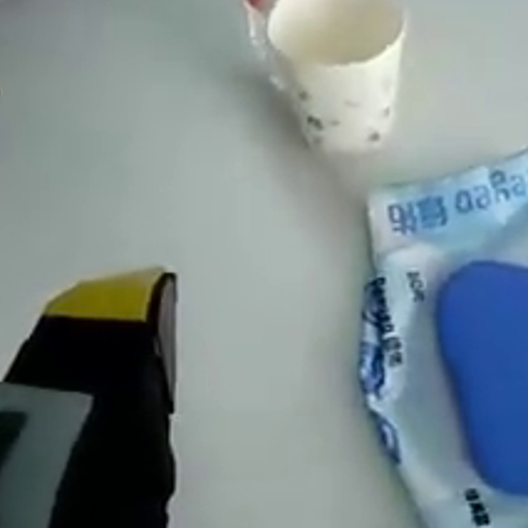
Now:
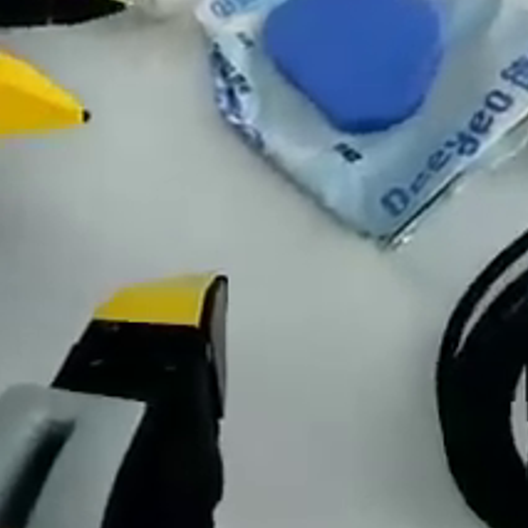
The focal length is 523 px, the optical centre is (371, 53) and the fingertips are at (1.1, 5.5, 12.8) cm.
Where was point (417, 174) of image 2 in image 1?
out of view
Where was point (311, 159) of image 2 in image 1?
[441, 503]
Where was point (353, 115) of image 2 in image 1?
[500, 475]
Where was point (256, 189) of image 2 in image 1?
[373, 504]
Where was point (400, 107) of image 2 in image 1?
out of view
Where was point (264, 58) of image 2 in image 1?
[429, 326]
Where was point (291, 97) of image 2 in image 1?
[442, 403]
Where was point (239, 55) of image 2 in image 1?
[402, 308]
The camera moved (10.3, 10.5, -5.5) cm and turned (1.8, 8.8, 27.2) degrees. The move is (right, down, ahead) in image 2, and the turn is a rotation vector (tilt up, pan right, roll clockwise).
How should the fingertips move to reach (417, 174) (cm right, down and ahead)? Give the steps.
Match in image 1: out of view, so can't triangulate
Estimated depth: about 17.4 cm
Right of the camera = (x - centre x) * depth / focal length = (417 - 371) * 17.4 / 523 = 1.5 cm
Down from the camera = (y - centre y) * depth / focal length = (174 - 53) * 17.4 / 523 = 4.0 cm
From the fingertips = (right, down, depth) - fingertips = (1.5, 4.0, 17.4) - (1.1, 5.5, 12.8) = (0.4, -1.5, 4.6) cm
Between the fingers? no
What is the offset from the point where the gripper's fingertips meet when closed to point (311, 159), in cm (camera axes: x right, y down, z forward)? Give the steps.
Match in image 1: (441, 503)
Lens distortion: too large to triangulate
Estimated depth: about 20.0 cm
Right of the camera: about -2.4 cm
Down from the camera: about 4.2 cm
From the fingertips = (right, down, depth) - fingertips = (-2.4, 4.2, 20.0) - (1.1, 5.5, 12.8) = (-3.5, -1.3, 7.2) cm
Between the fingers? no
